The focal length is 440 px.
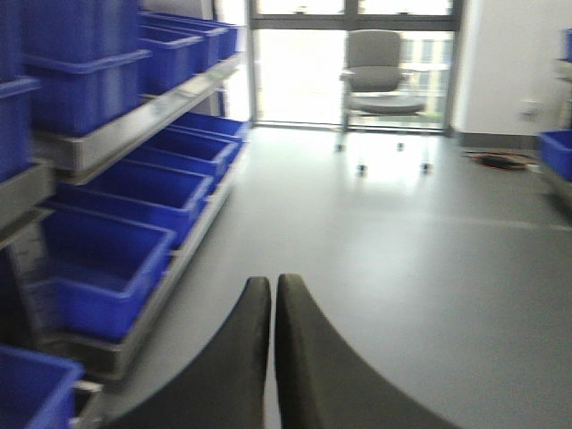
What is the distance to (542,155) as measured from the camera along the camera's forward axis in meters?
2.487

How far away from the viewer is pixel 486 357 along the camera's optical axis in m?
1.409

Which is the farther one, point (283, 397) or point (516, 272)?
point (516, 272)

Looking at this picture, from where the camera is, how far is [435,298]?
1.698 metres

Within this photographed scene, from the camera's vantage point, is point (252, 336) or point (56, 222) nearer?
point (252, 336)

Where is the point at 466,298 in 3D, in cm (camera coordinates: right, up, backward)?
(71.7, -39.2, -169.7)

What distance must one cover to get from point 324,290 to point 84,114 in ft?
3.750

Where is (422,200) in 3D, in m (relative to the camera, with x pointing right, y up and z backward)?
(0.830, -0.033, -2.542)

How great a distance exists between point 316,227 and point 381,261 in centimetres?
41.7

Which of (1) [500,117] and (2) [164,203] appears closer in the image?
(2) [164,203]

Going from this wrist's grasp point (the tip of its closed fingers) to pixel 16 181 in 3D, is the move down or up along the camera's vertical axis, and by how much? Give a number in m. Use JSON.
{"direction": "up", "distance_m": 0.052}

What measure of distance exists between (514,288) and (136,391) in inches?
56.45

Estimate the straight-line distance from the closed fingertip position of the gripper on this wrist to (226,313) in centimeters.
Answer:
155.7

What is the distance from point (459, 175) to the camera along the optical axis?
2915 millimetres

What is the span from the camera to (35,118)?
36.48 inches

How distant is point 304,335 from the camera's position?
8.6cm

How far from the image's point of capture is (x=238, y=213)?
7.867 feet

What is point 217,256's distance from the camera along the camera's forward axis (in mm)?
1984

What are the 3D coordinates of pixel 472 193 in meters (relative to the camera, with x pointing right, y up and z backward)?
(1.153, 0.009, -2.635)

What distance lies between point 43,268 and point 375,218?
1.672m

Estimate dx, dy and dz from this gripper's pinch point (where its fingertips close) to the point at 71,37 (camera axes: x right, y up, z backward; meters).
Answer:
(-0.396, 0.335, -0.741)

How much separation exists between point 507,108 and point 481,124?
0.207 m

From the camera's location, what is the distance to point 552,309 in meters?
1.629

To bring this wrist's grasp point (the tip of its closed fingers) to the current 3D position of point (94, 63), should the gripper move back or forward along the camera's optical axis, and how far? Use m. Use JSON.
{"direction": "forward", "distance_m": 0.785}

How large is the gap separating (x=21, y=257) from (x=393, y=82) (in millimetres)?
2868

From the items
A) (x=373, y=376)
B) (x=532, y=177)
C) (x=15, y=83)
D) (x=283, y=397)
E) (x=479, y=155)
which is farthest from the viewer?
(x=479, y=155)

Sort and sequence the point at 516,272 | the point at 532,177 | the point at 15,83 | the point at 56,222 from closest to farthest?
the point at 15,83 < the point at 56,222 < the point at 516,272 < the point at 532,177
